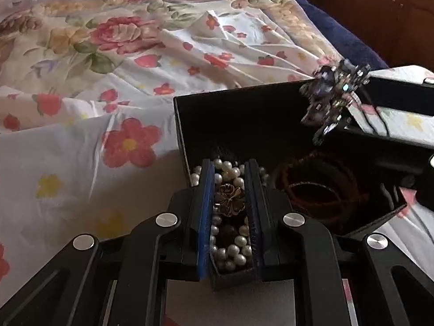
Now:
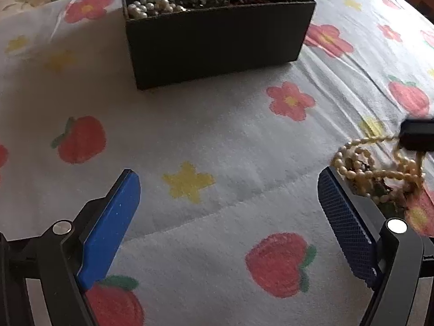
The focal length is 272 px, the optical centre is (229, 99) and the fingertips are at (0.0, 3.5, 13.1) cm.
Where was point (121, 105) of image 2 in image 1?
[196, 308]
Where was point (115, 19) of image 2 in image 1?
[169, 170]
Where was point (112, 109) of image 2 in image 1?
[188, 312]
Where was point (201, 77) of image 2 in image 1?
[280, 274]
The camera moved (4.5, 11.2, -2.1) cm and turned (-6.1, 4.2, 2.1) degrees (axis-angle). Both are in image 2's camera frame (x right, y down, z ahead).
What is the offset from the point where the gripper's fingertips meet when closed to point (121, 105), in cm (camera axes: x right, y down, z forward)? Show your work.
In image 1: (196, 308)
Lens distortion: too large to triangulate
Depth ≈ 16.7 cm
Right of the camera ≈ -7.1 cm
Down from the camera ≈ 0.4 cm
Offset = (right, down, depth) - fingertips = (-7.1, 0.4, 16.7) - (0.0, 3.5, 13.1) = (-7.1, -3.1, 3.6) cm
Would the fingertips close on that exact spot? no
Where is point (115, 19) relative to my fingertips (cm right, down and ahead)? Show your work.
In image 1: (169, 170)
Lens distortion: too large to triangulate
Depth ≈ 23.1 cm
Right of the camera ≈ -10.7 cm
Down from the camera ≈ -7.5 cm
Offset = (right, down, depth) - fingertips = (-10.7, -7.5, 23.1) - (0.0, 3.5, 13.1) = (-10.7, -11.0, 10.0) cm
Would the fingertips close on that exact spot? no
